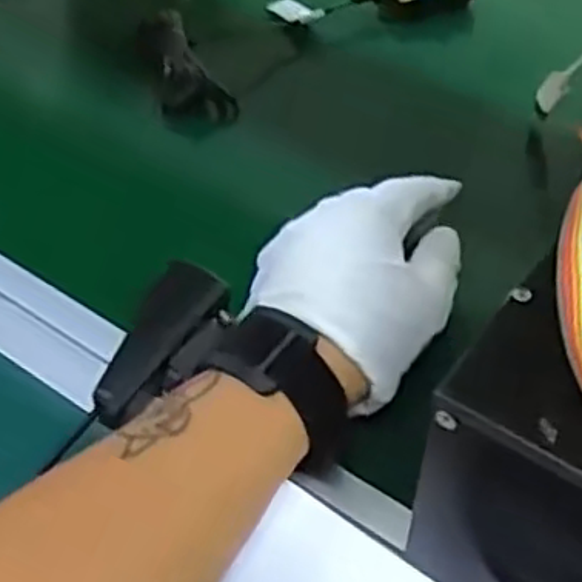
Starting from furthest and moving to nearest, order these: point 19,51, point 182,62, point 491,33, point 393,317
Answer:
point 19,51 > point 491,33 > point 182,62 > point 393,317

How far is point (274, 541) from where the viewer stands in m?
0.339

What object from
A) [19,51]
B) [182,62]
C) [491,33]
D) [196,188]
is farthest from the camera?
[19,51]

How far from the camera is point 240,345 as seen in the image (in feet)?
1.131

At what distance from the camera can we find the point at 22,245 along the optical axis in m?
1.343

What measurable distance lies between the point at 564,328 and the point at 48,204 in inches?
46.90

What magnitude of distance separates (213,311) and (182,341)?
18mm

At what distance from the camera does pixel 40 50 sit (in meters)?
1.259

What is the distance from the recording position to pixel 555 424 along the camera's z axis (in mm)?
254

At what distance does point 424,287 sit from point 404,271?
0.035 ft

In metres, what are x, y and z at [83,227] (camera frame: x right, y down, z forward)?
(-0.321, -0.099, 1.431)

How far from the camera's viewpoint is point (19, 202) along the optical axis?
131.1cm

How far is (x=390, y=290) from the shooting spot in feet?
1.176

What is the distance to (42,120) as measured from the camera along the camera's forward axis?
4.279ft

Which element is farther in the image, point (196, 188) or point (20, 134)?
point (20, 134)

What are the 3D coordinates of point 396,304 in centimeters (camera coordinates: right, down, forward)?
(4.1, 0.5, 35.7)

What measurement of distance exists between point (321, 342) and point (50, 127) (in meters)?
1.071

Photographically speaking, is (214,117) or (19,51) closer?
(214,117)

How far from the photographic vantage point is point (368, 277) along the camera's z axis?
356 millimetres

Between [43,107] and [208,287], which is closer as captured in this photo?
[208,287]

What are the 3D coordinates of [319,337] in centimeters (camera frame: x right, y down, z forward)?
(1.1, 1.7, 34.2)

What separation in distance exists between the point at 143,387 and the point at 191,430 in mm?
47

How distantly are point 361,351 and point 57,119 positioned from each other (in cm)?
108.1
